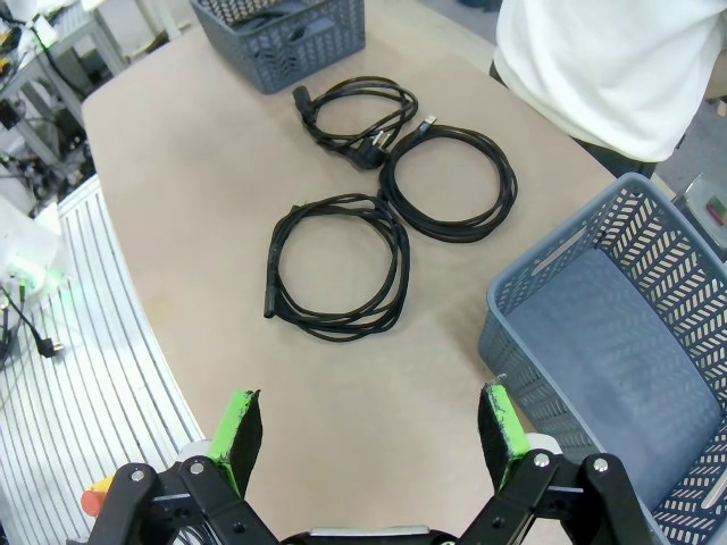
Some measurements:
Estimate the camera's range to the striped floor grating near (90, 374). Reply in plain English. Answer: The estimated depth of the striped floor grating near (90, 374) from the camera is 58.3 centimetres.
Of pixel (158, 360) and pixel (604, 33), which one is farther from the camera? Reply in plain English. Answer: Seen from the camera, of pixel (604, 33) and pixel (158, 360) the further one is pixel (158, 360).
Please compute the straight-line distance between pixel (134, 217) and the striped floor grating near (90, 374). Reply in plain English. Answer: The real-world distance between pixel (134, 217) and the striped floor grating near (90, 374) is approximately 29.2 centimetres.
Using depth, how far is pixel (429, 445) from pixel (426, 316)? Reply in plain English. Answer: The actual distance between pixel (429, 445) and pixel (426, 316) is close to 13.3 centimetres.
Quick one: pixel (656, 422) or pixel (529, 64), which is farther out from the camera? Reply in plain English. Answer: Comparing how far pixel (529, 64) and pixel (656, 422) are from the camera, the farther is pixel (529, 64).
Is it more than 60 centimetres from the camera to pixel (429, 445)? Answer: Nope.
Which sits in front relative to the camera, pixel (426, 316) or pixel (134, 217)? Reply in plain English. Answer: Of pixel (426, 316) and pixel (134, 217), the one in front from the camera's view is pixel (426, 316).
